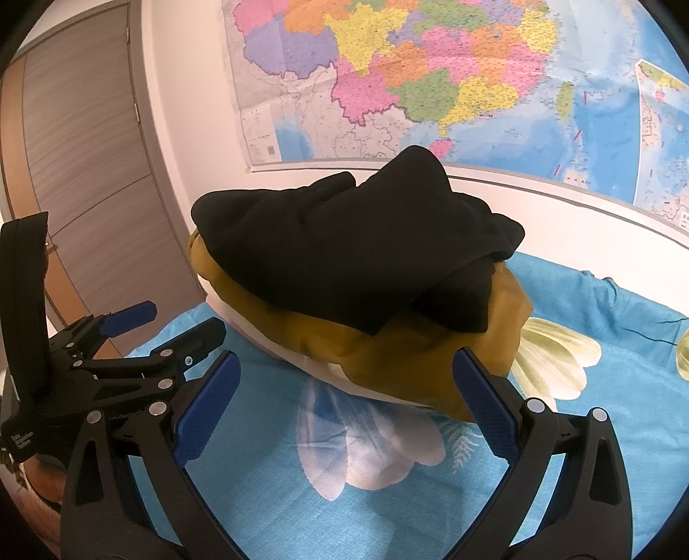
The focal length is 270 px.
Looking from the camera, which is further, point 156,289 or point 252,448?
point 156,289

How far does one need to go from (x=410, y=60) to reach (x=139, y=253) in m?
1.40

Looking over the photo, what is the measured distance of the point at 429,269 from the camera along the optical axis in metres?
0.16

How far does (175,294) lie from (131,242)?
0.41 metres

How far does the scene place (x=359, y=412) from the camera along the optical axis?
25.0 centimetres

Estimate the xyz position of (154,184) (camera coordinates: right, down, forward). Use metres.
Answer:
(-0.958, -0.482, 1.035)

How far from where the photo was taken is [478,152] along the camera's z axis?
29.9 centimetres

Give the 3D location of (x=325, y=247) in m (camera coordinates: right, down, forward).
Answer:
(-0.015, -0.025, 0.204)

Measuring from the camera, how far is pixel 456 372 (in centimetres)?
10.4

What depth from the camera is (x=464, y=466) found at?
0.18 m

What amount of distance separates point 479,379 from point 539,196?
0.30 metres

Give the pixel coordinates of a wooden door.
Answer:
(81, 181)

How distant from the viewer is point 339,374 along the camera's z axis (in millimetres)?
230

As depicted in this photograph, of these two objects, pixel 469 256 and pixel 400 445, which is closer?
pixel 469 256

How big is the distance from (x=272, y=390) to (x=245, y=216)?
21.0cm

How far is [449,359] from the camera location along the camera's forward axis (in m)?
0.18

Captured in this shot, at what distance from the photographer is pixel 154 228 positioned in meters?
1.10

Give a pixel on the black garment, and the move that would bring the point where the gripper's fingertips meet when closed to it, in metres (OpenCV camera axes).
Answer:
[357,241], offset (0.009, -0.064, 0.066)

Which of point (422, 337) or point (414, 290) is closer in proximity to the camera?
point (414, 290)
